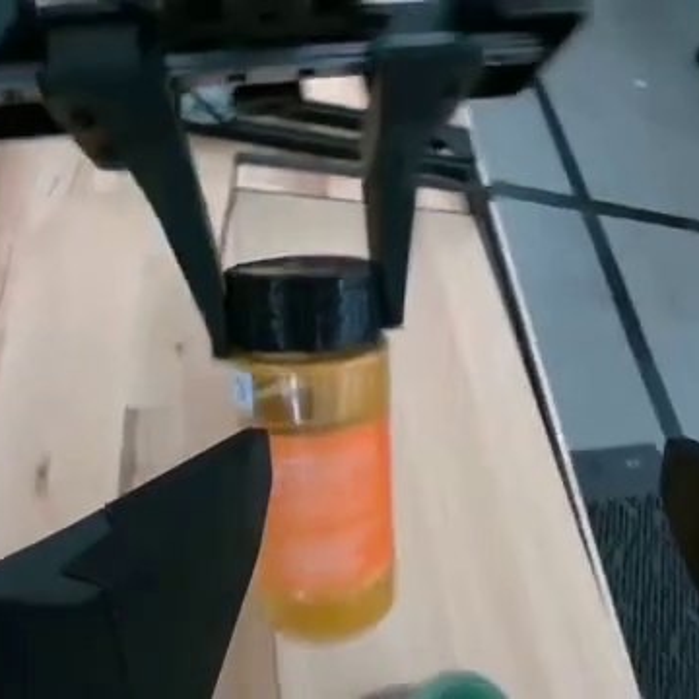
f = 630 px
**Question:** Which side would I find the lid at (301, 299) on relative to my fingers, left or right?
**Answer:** left

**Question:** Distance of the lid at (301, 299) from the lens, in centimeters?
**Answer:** 16.2

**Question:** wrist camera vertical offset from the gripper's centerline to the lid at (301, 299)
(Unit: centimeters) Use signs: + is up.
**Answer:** 1.2

